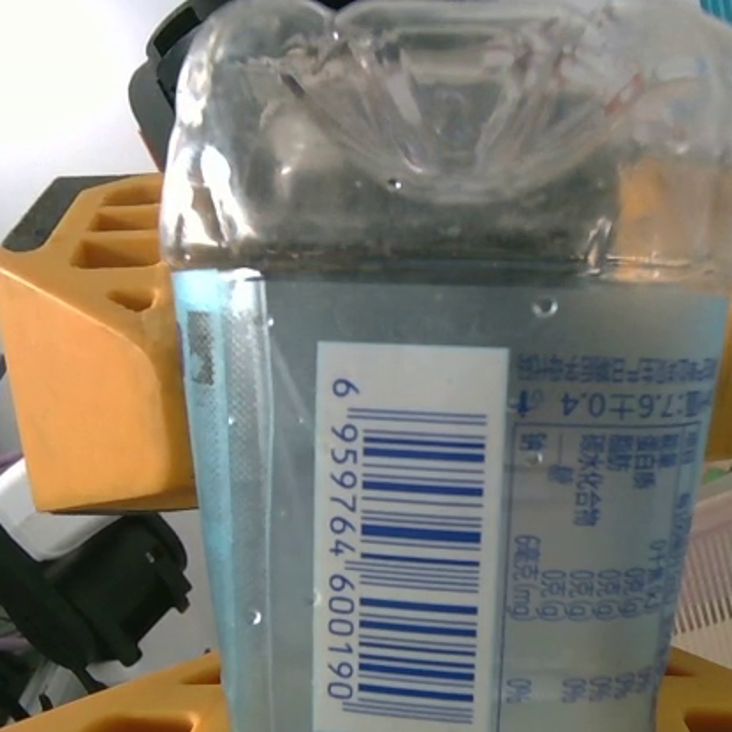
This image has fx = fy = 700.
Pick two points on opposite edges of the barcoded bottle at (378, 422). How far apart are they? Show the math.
True span ≈ 4.3 cm
Edge pixels: (190, 422), (706, 422)
Span in the image = 706 - 190 = 516 px
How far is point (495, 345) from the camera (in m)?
0.053
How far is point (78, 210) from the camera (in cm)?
9.8
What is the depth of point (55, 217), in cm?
9.5
